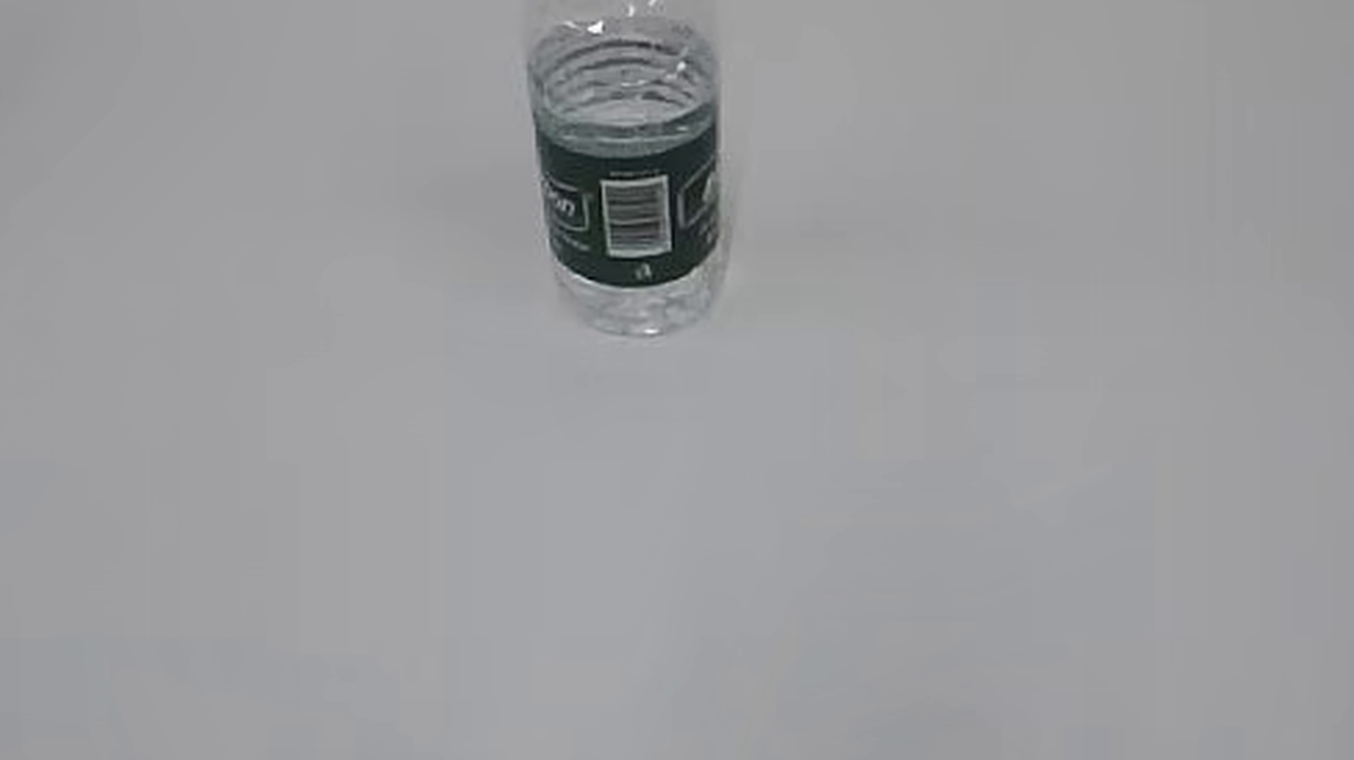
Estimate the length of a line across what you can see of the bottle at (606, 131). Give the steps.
Physical size ≈ 5.6 cm
Opposite edges: (536, 134), (716, 127)
Size in pixels = √((716 - 536)² + (134 - 127)²) = 180 px
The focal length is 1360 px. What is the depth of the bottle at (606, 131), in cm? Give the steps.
Depth = focal length · physical size / size in pixels = 1360 · 5.6 / 180 = 42.3 cm
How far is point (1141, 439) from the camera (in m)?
0.46
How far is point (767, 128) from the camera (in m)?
0.56
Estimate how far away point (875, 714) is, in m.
0.39
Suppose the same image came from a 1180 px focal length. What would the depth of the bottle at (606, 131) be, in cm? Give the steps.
Depth = focal length · physical size / size in pixels = 1180 · 5.6 / 180 = 36.7 cm
